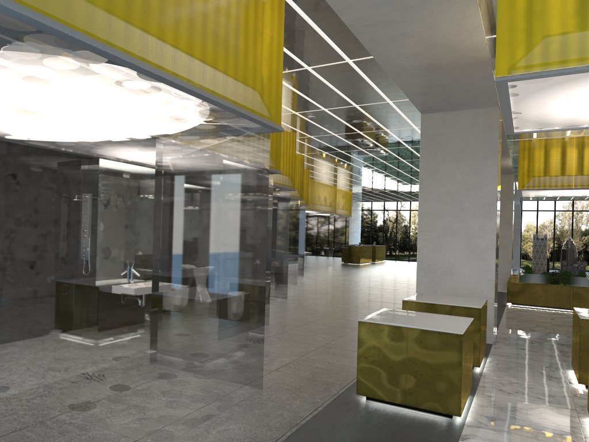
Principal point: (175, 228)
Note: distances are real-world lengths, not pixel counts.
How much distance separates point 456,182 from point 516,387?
529cm

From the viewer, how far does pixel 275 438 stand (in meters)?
5.57

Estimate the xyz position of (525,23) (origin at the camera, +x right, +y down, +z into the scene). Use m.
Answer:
(3.84, -2.24, 5.37)

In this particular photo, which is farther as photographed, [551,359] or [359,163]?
[359,163]

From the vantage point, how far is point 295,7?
25.7 feet

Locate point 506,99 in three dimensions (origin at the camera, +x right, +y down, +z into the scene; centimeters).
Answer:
(421, -163, 624)

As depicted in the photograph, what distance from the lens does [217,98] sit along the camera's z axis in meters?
5.77

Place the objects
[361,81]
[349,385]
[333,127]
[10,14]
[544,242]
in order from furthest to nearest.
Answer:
[544,242], [333,127], [361,81], [349,385], [10,14]

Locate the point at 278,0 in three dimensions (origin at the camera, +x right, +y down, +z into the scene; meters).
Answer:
(1.51, -3.32, 7.16)

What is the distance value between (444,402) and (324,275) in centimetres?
2218

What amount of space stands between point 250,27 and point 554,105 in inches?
164

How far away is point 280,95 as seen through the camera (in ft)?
23.9

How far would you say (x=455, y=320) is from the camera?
23.3 feet

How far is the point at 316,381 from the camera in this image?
778cm

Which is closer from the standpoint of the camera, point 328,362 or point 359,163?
point 328,362

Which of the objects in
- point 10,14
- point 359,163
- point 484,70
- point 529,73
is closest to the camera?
point 10,14

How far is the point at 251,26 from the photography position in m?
6.49

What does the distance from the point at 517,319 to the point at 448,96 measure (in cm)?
821

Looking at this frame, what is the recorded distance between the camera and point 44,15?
375 cm

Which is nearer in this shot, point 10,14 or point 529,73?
point 10,14

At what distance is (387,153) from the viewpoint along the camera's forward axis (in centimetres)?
2095

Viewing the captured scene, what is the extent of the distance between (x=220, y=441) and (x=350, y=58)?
788 cm

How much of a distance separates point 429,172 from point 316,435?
854cm
